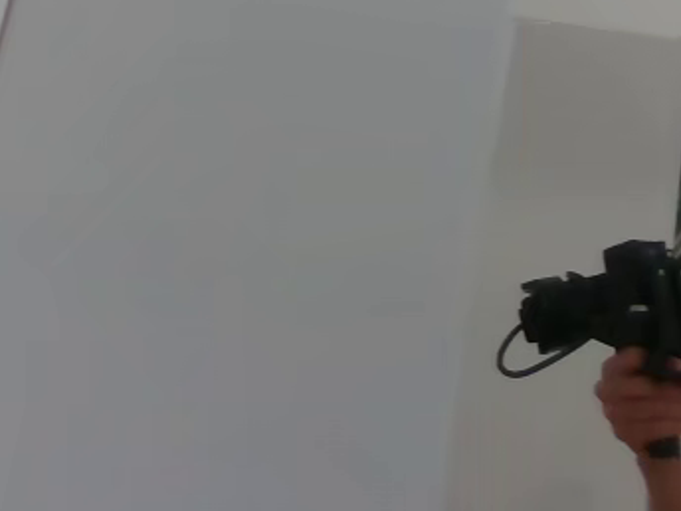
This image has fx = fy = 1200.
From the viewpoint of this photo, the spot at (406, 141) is 0.946 metres away.
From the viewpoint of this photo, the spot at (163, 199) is 0.929 metres away.
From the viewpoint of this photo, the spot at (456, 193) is 0.936 metres away.
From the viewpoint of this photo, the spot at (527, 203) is 2.075 metres away.
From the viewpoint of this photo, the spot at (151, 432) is 0.877 metres away.
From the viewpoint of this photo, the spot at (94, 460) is 0.870 metres away.
